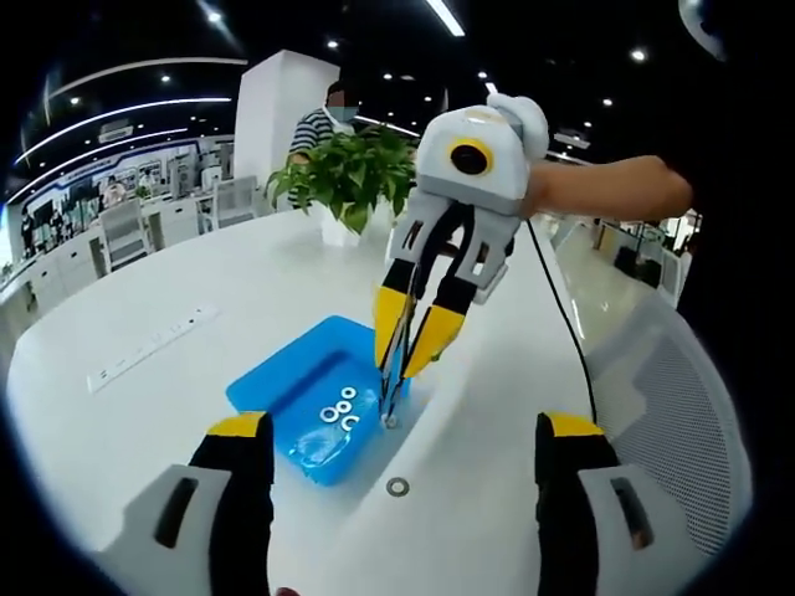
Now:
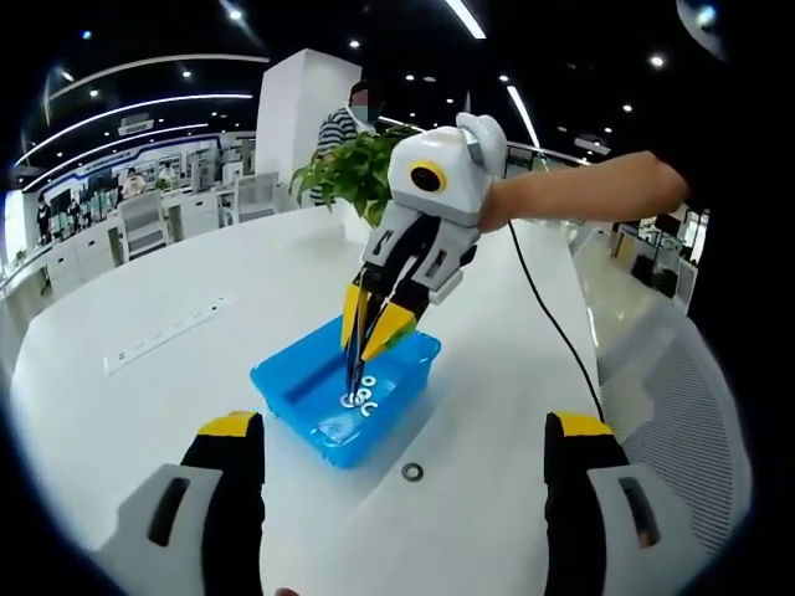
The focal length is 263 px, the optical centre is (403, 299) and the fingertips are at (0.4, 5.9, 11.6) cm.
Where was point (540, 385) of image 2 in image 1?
[535, 387]
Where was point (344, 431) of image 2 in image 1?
[326, 448]
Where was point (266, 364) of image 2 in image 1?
[243, 380]
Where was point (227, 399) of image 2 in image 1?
[206, 414]
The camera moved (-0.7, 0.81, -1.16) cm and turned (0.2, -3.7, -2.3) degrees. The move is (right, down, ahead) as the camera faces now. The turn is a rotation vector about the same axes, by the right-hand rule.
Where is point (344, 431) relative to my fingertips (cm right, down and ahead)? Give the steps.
Same point in image 1: (326, 448)
Lens distortion: too large to triangulate
Depth by eye: about 22.4 cm
Right of the camera: about -5.6 cm
Down from the camera: about 12.6 cm
Offset = (right, down, depth) - fingertips = (-5.6, 12.6, 22.4) - (0.4, 5.9, 11.6) = (-6.0, 6.7, 10.8) cm
Between the fingers? no
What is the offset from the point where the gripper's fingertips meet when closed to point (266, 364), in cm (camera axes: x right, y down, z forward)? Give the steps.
Same point in image 1: (243, 380)
Lens distortion: too large to triangulate
Depth by eye: about 22.3 cm
Right of the camera: about -13.2 cm
Down from the camera: about 6.3 cm
Offset = (right, down, depth) - fingertips = (-13.2, 6.3, 22.3) - (0.4, 5.9, 11.6) = (-13.6, 0.4, 10.7) cm
Between the fingers? no
